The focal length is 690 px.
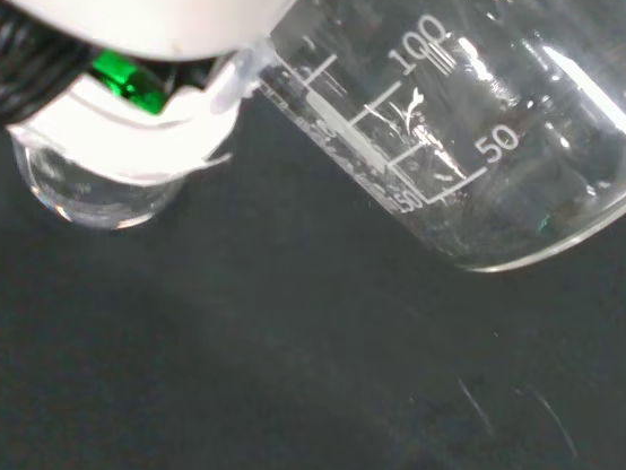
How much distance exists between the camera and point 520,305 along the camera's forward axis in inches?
12.45

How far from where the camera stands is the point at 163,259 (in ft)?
0.88

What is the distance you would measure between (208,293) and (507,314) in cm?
13.6

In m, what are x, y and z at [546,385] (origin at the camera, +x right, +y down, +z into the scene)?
(0.103, 0.067, 0.307)

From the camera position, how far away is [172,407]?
25.3cm

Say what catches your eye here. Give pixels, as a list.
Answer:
- handheld beaker (480, 112)
- standing beaker (95, 192)

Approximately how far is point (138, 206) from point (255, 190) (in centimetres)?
4.9

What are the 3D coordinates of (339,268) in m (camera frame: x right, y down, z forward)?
(0.011, 0.014, 0.292)

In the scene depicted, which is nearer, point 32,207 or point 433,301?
point 32,207

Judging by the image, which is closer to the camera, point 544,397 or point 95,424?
point 95,424

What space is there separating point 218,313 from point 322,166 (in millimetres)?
82

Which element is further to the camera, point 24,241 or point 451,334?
point 451,334

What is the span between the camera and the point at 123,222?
10.51 inches

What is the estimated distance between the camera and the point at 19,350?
0.796ft

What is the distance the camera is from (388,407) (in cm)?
28.0

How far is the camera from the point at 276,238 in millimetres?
287

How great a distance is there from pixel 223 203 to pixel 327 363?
0.08 meters

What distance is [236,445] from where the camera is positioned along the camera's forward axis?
256 mm
